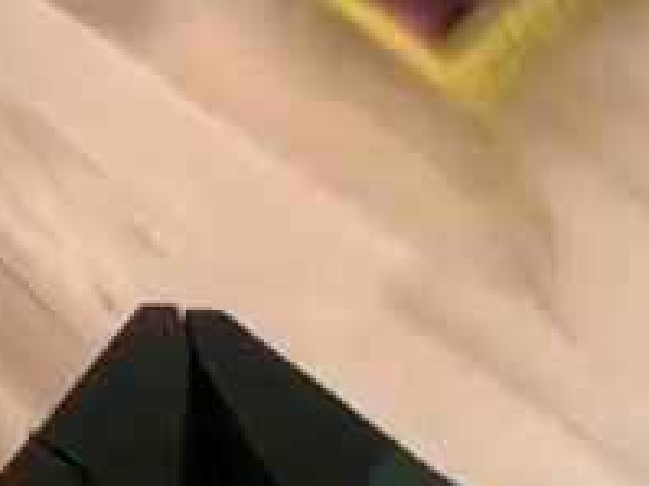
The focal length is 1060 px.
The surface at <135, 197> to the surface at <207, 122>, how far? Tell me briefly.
Somewhere around 4.0 cm.

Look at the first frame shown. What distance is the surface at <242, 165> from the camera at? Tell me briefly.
Somewhere near 39.6 cm.

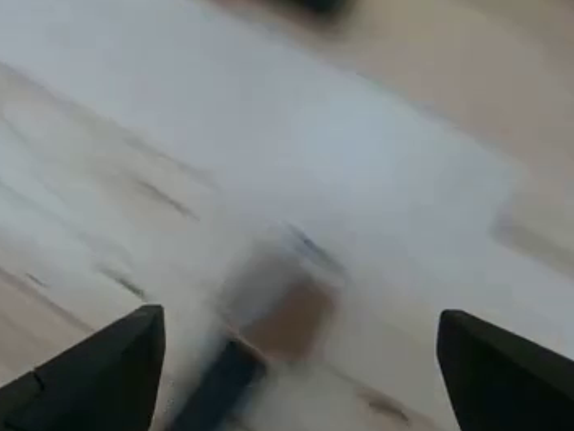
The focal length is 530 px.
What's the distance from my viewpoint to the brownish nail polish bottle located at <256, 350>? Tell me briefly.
Maybe 14.1 cm.

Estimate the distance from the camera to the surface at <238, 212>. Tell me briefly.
Approximately 14.7 cm.

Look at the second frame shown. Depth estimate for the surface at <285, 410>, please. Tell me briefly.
Looks like 13.8 cm.

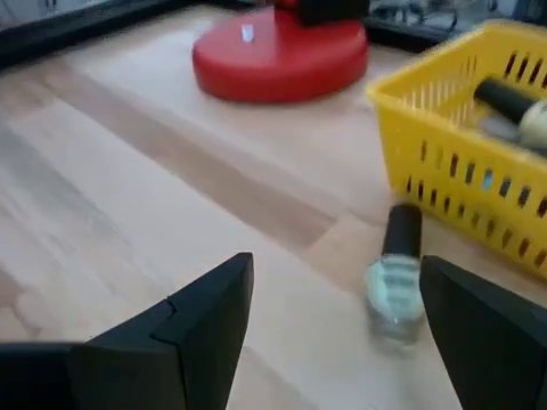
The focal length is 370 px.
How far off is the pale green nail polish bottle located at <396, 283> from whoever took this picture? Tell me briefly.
Looks like 13.8 cm.

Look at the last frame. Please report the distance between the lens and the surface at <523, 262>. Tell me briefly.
I'd estimate 14.5 cm.

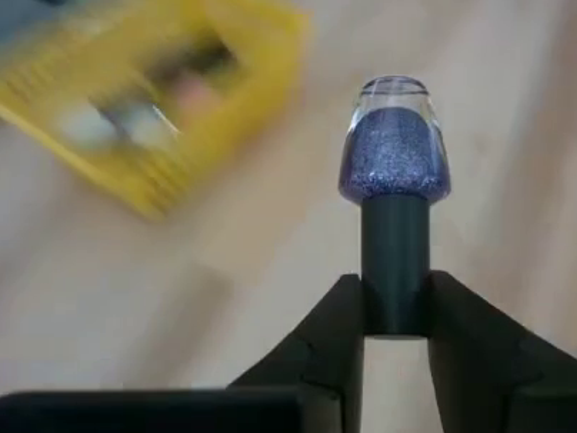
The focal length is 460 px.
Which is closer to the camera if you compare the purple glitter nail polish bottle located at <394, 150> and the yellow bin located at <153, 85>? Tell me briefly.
The purple glitter nail polish bottle, I think.

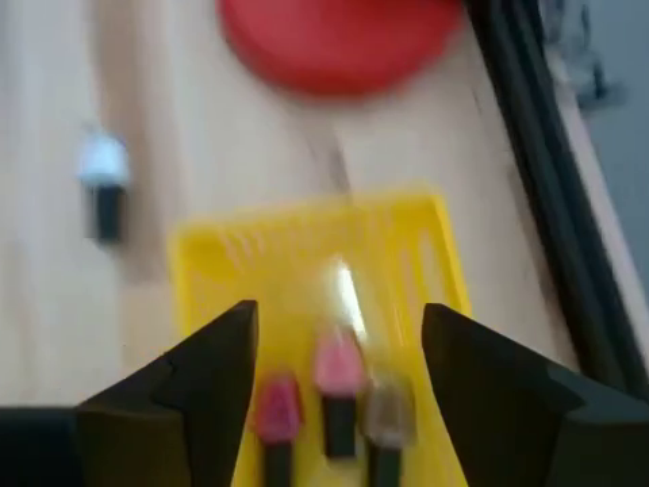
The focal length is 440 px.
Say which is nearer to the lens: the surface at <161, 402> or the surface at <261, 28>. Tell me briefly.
The surface at <161, 402>, by the look of it.

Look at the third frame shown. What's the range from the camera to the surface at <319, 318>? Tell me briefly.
Maybe 14.9 cm.

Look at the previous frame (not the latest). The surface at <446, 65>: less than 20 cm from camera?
no

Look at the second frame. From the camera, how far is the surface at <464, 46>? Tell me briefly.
That's 14.6 cm.

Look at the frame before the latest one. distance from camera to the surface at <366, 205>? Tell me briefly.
Roughly 10.8 cm from the viewpoint.

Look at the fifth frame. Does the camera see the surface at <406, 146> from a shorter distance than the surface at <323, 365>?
no

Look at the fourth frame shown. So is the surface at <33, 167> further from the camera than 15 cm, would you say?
yes

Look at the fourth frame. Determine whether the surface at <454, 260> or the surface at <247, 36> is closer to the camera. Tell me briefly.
It's the surface at <454, 260>.

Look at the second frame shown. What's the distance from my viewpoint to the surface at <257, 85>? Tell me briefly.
I'd say 15.1 cm.

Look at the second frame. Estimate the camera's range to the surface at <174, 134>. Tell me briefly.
Close to 15.2 cm.

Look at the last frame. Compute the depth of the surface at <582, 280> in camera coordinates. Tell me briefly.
Depth: 22.4 cm.

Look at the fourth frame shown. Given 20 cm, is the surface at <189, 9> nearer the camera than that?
no

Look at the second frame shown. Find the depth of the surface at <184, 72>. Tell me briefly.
Roughly 15.4 cm from the viewpoint.

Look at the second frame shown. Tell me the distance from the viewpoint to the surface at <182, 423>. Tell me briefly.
Approximately 13.9 cm.

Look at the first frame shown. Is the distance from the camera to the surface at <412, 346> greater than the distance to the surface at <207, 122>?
no

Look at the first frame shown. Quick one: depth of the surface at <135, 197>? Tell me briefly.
I'd estimate 40.1 cm.

